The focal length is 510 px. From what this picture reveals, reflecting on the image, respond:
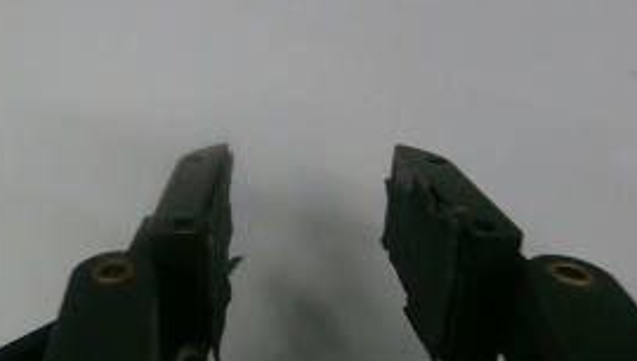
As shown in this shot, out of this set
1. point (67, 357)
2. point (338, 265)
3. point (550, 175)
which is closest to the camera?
point (67, 357)

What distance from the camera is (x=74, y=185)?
0.142 m

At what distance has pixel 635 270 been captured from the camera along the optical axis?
152 mm

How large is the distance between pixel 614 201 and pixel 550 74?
0.050m

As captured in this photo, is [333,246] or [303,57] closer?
[333,246]

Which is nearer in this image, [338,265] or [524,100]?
[338,265]

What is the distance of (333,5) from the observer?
192 millimetres

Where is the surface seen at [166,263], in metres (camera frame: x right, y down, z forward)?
(-0.022, 0.012, 0.072)

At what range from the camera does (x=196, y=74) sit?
168 millimetres

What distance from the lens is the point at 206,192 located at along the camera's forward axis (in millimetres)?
82

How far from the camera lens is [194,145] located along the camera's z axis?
0.154 meters

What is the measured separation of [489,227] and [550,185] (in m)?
0.097

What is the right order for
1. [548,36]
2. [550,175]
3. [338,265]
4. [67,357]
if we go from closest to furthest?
[67,357] → [338,265] → [550,175] → [548,36]

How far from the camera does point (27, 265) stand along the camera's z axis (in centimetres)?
12.8

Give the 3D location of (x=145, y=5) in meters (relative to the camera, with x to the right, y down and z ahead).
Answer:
(-0.064, -0.064, 0.181)

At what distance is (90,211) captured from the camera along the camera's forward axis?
0.455ft

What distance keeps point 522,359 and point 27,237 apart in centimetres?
12.2

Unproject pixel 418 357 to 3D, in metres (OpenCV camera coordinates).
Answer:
(0.024, 0.044, 0.132)

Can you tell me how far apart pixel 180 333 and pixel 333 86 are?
11.4cm

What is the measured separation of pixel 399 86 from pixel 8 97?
0.422 ft

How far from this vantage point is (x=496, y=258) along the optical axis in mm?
75

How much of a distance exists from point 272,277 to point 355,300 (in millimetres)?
22

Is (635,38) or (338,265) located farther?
(635,38)
